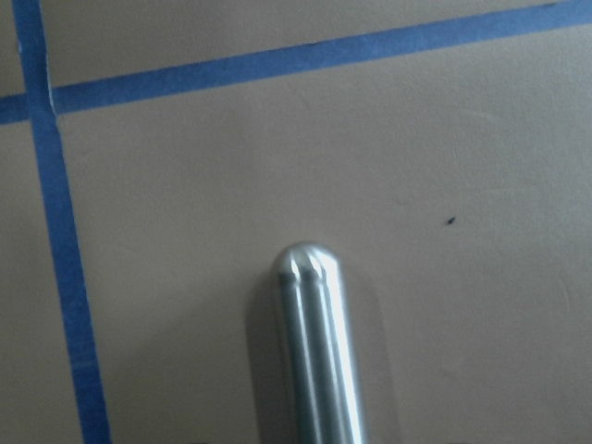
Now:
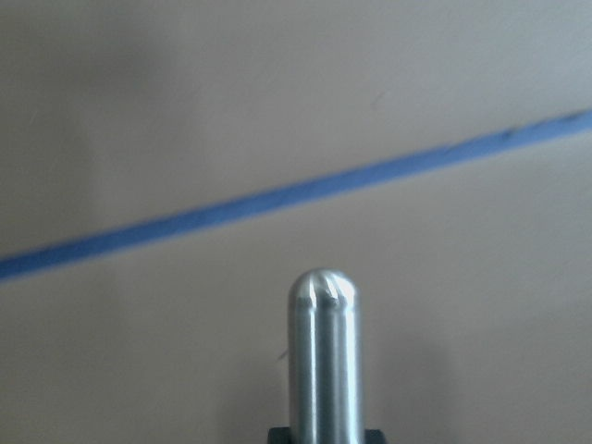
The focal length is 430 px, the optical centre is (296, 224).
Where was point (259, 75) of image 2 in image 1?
out of view
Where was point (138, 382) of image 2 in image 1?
[273, 241]
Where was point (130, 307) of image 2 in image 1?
[267, 151]
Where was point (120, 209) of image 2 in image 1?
[260, 29]
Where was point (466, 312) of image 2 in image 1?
out of view
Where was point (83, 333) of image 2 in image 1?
[209, 177]
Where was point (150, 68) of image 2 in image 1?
out of view
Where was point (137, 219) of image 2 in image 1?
[279, 43]
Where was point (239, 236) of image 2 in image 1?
[404, 75]
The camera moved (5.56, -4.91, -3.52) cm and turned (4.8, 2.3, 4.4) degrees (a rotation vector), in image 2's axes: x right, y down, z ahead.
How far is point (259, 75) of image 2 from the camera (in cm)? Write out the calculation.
Match in image 1: out of view, so can't triangulate
Estimated depth ≈ 20.6 cm
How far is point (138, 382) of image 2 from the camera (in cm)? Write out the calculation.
Match in image 1: (273, 241)
Lens distortion: small
Without the rotation = (273, 241) rotated by (-4.8, -2.3, -4.4) degrees = (258, 280)
Parallax in x = 258 − 138 = 120 px
Pixels from centre = 258 − 296 = -38 px
Depth = (focal length × move right − pixels from centre × move ahead) / parallax = (430 × 5.56 − (-38) × (-3.52)) / 120 = (2390.8 − 133.76) / 120 = 2257.04 / 120 = 18.8 cm
